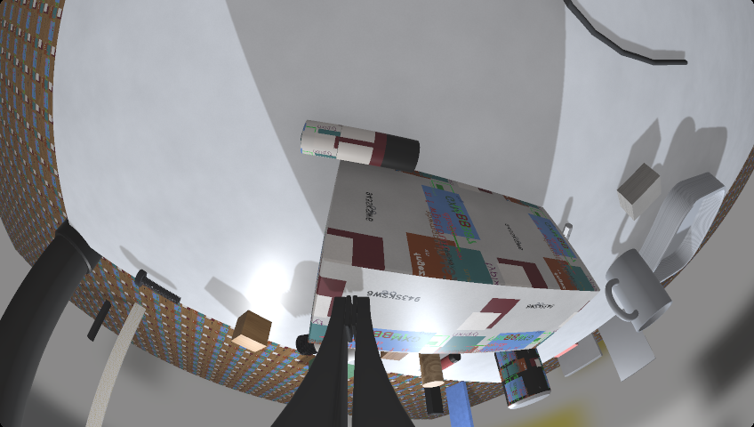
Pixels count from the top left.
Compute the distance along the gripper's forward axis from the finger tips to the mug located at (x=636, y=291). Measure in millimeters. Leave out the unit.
49
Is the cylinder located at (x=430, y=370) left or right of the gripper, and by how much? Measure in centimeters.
right 8.4
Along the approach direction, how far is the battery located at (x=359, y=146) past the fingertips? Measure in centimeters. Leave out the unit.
7.8
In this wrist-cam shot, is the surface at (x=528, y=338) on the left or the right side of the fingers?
right
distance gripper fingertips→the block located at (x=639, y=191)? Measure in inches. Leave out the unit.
11.1
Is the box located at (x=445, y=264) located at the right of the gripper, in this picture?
yes
